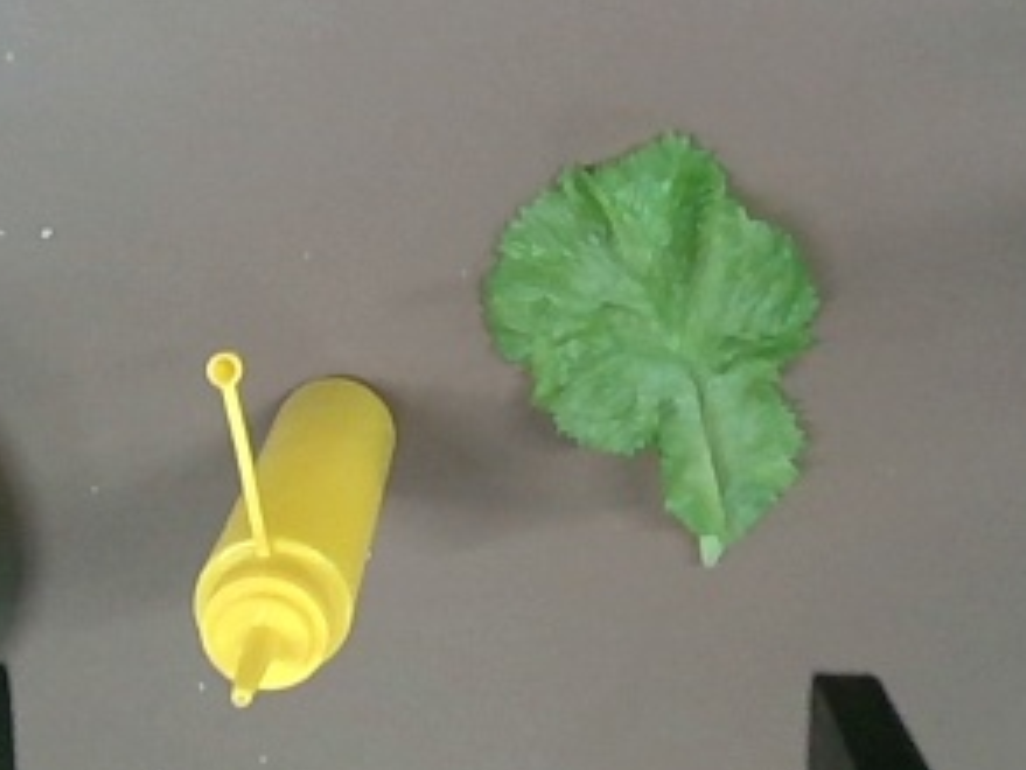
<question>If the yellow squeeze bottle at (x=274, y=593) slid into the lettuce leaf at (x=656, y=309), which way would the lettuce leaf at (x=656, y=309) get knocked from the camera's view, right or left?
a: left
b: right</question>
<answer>b</answer>
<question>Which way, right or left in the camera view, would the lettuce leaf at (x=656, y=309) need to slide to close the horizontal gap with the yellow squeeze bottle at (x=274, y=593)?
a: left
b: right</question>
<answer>a</answer>
